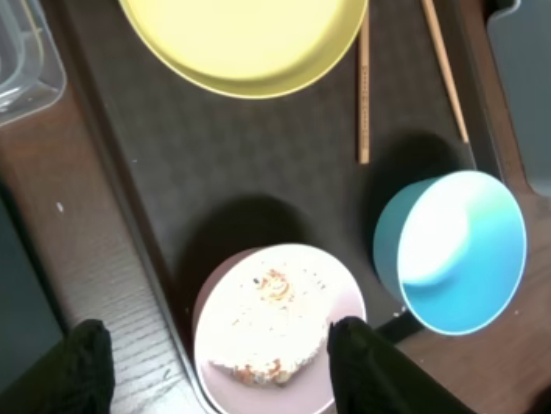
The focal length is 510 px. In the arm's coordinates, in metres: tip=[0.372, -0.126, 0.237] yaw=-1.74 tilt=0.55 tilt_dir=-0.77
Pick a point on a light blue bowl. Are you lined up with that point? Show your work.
Light blue bowl: pixel (452, 229)
Where the gripper would land: (88, 214)
Gap right in the picture ≈ 0.284 m
Gap up in the picture ≈ -0.018 m
Picture right, in the arm's axes = (cos(yaw), sin(yaw)) = (cos(-1.74), sin(-1.74)) = (-0.168, -0.986)
Picture up, in the arm's axes = (-sin(yaw), cos(yaw)) = (0.986, -0.168)
Move = gap right × picture right + gap up × picture up = 0.284 × (-0.168, -0.986) + (-0.018) × (0.986, -0.168) = (-0.065, -0.277) m
Target = tip + move = (0.372, -0.126) + (-0.065, -0.277) = (0.307, -0.403) m
Distance to move = √((-0.065)² + (-0.277)²) = 0.285 m
Lined up (within 0.02 m)? 0.285 ≥ 0.02, so no
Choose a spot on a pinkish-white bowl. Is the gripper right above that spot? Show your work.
Pinkish-white bowl: pixel (268, 406)
Where the gripper would land: (88, 214)
Gap right in the picture ≈ 0.114 m
Gap up in the picture ≈ -0.130 m
Picture right, in the arm's axes = (cos(yaw), sin(yaw)) = (cos(-1.74), sin(-1.74)) = (-0.168, -0.986)
Picture up, in the arm's axes = (-sin(yaw), cos(yaw)) = (0.986, -0.168)
Move = gap right × picture right + gap up × picture up = 0.114 × (-0.168, -0.986) + (-0.130) × (0.986, -0.168) = (-0.147, -0.091) m
Target = tip + move = (0.372, -0.126) + (-0.147, -0.091) = (0.225, -0.217) m
Distance to move = √((-0.147)² + (-0.091)²) = 0.173 m
Lined up (within 0.02 m)? 0.173 ≥ 0.02, so no
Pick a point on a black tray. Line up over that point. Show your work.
Black tray: pixel (237, 173)
Where the gripper would land: (88, 214)
Gap right in the picture ≈ 0.101 m
Gap up in the picture ≈ 0.026 m
Picture right, in the arm's axes = (cos(yaw), sin(yaw)) = (cos(-1.74), sin(-1.74)) = (-0.168, -0.986)
Picture up, in the arm's axes = (-sin(yaw), cos(yaw)) = (0.986, -0.168)
Move = gap right × picture right + gap up × picture up = 0.101 × (-0.168, -0.986) + 0.026 × (0.986, -0.168) = (0.009, -0.104) m
Target = tip + move = (0.372, -0.126) + (0.009, -0.104) = (0.381, -0.230) m
Distance to move = √(0.009² + (-0.104)²) = 0.104 m
Lined up already (within 0.02 m)? 0.104 ≥ 0.02, so no
